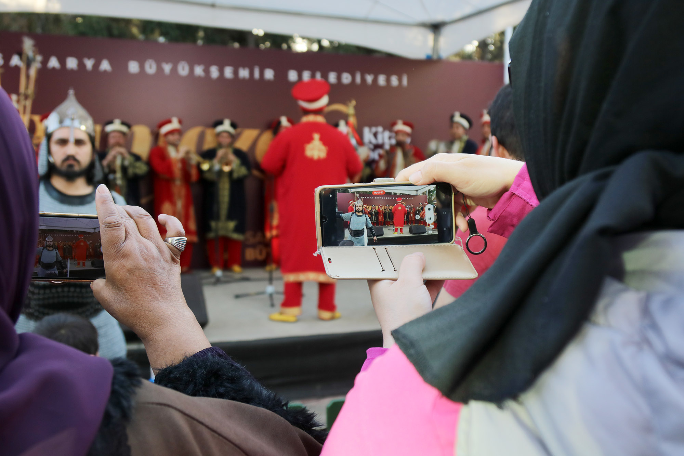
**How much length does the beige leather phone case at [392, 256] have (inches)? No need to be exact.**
6

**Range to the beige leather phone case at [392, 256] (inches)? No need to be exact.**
25

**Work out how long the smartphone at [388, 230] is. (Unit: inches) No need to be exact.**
6

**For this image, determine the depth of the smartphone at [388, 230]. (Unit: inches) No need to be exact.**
26

